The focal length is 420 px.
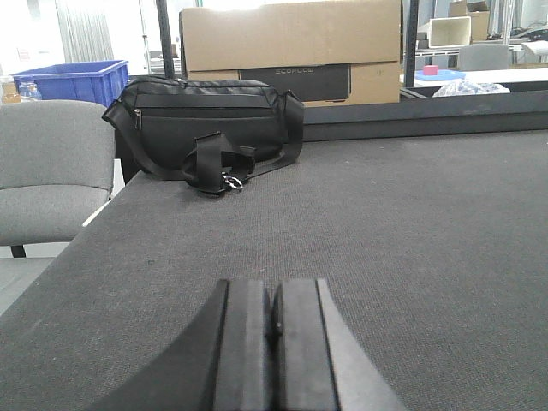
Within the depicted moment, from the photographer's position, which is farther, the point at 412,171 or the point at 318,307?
the point at 412,171

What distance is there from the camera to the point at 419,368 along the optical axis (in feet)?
0.985

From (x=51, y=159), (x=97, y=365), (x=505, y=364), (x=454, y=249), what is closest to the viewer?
(x=505, y=364)

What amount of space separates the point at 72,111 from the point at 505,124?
1075mm

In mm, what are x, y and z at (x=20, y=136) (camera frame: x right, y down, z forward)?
(-672, -140, 1185)

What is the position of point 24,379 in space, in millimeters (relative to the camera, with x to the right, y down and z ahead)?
(-178, 144, 319)

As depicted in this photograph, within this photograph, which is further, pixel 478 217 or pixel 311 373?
pixel 478 217

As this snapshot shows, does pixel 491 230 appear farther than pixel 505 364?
Yes

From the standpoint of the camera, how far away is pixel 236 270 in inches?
17.39

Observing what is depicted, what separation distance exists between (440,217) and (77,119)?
0.994 m

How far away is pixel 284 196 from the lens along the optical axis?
63.3 cm

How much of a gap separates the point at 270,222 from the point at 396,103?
1.622 ft

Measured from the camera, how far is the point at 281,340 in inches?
3.26

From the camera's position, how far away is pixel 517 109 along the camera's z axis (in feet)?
2.963

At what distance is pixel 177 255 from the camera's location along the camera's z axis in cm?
48.4

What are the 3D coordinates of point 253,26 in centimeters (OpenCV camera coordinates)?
(-1.9, -32.9, 87.4)

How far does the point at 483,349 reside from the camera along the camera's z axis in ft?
1.029

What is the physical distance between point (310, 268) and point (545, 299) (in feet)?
0.677

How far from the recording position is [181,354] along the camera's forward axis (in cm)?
8.0

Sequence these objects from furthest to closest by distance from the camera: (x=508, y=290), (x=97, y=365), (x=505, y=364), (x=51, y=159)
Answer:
(x=51, y=159) → (x=508, y=290) → (x=97, y=365) → (x=505, y=364)

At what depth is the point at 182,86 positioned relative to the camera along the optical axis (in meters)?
0.762

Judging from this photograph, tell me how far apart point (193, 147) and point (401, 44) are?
494 mm

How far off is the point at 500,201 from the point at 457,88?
119.6 cm
